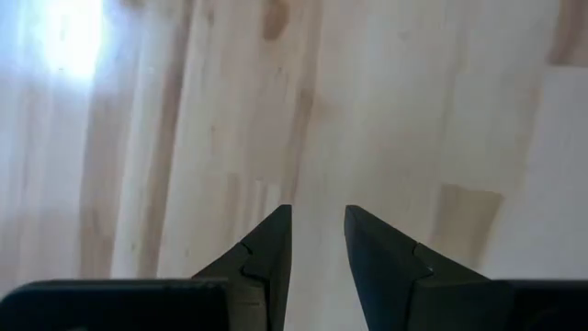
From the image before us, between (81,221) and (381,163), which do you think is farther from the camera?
(81,221)

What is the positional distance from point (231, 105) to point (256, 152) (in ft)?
0.12

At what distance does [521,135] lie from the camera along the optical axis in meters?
0.15

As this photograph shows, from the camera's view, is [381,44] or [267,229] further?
[381,44]

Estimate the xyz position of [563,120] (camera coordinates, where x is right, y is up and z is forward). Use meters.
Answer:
(0.135, 0.024, 0.148)

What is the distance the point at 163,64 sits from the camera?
0.22 m

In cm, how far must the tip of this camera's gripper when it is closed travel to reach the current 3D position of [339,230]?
7.7

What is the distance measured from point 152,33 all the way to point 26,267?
0.24 metres

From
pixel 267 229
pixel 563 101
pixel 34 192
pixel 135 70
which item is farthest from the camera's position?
pixel 34 192

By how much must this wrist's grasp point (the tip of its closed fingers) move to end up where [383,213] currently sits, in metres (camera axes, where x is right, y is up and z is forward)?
(0.041, -0.008, 0.065)

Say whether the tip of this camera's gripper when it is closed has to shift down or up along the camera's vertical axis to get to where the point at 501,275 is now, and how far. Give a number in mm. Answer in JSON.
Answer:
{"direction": "down", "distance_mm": 38}

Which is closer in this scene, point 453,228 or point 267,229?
point 267,229

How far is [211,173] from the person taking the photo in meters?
0.21

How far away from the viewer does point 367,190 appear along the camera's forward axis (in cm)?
17.7

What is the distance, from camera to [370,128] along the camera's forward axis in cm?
17.6

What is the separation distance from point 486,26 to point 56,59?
320 mm

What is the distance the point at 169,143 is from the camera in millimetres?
218

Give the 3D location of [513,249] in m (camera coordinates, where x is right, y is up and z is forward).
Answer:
(0.115, -0.043, 0.156)

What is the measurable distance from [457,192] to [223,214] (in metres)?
0.15

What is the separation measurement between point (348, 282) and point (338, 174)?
67mm

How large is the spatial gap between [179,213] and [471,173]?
19.1cm

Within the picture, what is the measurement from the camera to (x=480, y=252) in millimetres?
160

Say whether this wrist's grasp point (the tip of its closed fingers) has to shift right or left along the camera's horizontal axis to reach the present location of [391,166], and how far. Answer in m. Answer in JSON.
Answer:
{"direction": "right", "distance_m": 0.045}

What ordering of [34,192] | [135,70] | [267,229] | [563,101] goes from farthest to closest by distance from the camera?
[34,192], [135,70], [563,101], [267,229]

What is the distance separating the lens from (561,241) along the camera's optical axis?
14.9 cm

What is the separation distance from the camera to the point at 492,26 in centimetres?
15.7

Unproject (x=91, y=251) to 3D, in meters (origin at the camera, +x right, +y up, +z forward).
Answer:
(-0.168, -0.068, 0.242)
